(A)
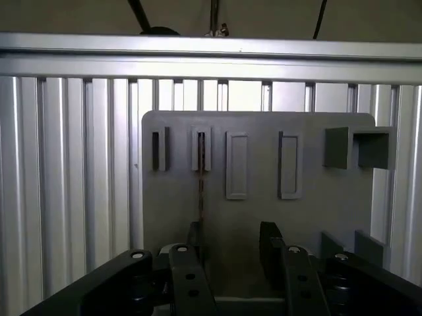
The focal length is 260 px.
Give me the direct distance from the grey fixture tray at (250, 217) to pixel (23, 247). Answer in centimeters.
20.9
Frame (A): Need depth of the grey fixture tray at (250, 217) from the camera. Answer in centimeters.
23.2
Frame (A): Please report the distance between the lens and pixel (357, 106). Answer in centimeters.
23.7
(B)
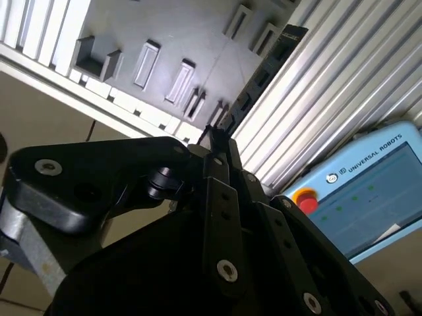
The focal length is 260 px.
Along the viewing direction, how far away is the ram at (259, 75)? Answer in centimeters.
15.2
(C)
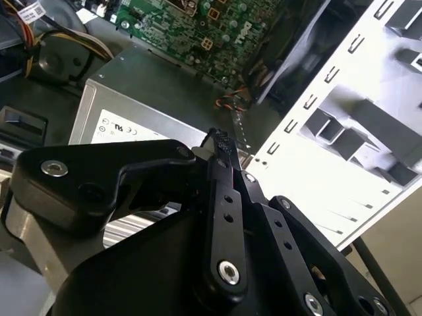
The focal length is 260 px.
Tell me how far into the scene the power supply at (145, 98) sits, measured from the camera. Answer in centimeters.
20.8
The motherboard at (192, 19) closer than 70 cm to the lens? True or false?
True
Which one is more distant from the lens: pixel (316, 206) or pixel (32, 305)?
pixel (316, 206)
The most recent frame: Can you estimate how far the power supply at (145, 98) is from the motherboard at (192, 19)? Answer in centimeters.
14.3
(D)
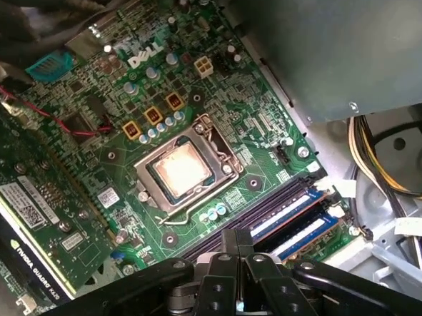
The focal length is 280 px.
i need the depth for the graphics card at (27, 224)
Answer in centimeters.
13.7
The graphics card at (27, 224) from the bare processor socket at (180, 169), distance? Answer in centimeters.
9.8
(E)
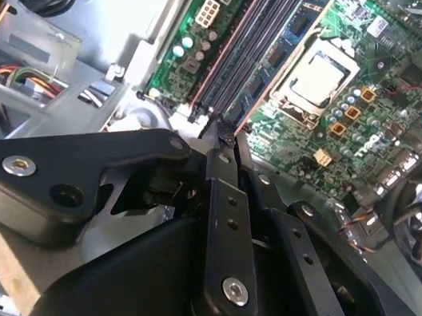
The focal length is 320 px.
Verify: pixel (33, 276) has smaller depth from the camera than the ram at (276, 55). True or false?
True
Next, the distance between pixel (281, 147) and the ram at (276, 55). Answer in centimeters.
15.0
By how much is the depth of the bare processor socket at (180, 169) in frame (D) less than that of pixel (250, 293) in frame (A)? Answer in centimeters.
3.3
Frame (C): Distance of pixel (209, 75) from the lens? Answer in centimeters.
33.1
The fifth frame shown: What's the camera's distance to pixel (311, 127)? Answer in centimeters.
28.2
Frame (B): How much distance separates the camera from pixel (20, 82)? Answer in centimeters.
34.3
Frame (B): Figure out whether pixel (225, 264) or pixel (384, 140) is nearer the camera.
pixel (225, 264)
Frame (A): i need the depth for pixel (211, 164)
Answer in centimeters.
22.7
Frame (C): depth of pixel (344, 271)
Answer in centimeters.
8.4
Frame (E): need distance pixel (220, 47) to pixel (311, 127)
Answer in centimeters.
10.8
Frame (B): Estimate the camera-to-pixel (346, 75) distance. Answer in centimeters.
33.8
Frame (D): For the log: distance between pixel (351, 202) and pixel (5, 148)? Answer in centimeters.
23.2
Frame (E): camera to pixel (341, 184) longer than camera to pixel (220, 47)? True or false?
True
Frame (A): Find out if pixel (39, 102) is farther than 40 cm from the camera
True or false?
False
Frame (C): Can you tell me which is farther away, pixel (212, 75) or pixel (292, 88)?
pixel (212, 75)
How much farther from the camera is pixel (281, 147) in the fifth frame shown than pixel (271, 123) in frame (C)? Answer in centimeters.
8.7
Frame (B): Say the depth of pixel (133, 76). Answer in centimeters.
32.6
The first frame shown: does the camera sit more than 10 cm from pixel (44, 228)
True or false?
True
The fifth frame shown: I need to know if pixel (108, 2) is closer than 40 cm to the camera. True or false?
True
